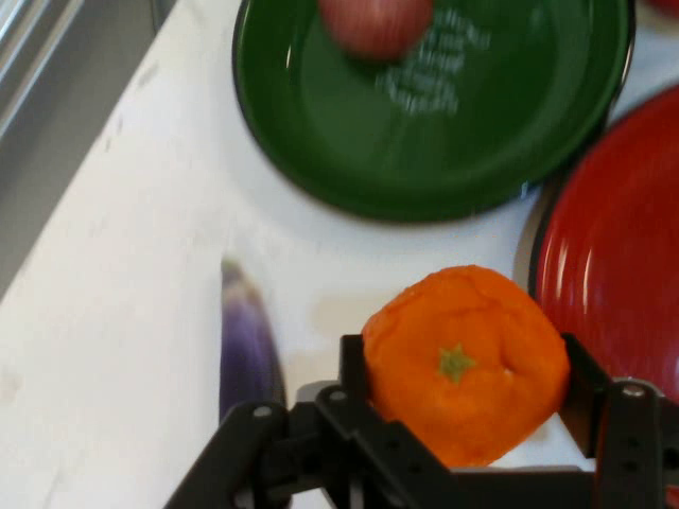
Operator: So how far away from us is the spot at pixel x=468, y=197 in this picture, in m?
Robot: 0.347 m
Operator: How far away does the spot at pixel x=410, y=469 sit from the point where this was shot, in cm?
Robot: 10.3 cm
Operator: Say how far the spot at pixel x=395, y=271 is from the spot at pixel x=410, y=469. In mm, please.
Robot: 273 mm
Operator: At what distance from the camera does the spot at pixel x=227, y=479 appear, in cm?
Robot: 11.0 cm
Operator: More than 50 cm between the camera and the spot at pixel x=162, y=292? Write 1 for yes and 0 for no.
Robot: 0
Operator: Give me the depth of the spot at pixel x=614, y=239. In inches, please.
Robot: 13.1 in
